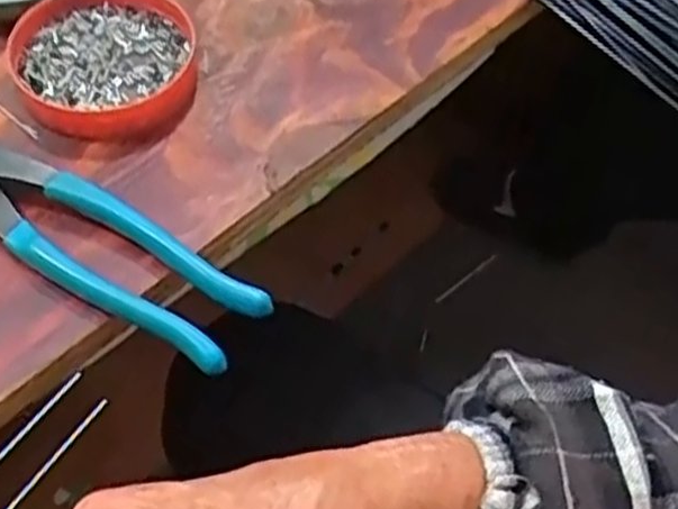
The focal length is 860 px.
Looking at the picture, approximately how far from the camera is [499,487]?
9.99 inches

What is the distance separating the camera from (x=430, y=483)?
248 mm

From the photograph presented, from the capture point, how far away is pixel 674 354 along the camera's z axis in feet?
4.053

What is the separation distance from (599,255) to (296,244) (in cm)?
46.5

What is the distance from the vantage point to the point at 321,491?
0.752 feet

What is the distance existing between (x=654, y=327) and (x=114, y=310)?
1040 millimetres

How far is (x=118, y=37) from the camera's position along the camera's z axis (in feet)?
1.338

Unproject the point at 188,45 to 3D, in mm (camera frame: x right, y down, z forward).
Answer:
(-70, -97, 404)

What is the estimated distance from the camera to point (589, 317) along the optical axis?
4.064 feet

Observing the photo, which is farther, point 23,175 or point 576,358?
point 576,358

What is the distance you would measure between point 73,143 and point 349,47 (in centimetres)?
13.7

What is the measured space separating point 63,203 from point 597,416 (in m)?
0.220

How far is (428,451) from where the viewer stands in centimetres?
25.5

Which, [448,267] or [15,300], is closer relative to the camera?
[15,300]

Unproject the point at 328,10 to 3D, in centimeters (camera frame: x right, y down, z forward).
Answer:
(-0.5, -12.1, 43.4)

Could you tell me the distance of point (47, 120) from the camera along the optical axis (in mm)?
383

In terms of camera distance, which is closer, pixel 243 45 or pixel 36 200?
pixel 36 200

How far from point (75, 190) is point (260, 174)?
0.249ft

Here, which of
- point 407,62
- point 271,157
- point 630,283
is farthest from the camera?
point 630,283

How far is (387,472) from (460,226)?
1.036 meters

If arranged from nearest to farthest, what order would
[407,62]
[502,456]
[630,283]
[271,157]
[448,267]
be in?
[502,456], [271,157], [407,62], [630,283], [448,267]

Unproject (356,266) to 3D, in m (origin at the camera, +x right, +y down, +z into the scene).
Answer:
(0.029, 0.020, 1.389)

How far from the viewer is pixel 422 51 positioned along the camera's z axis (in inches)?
16.41
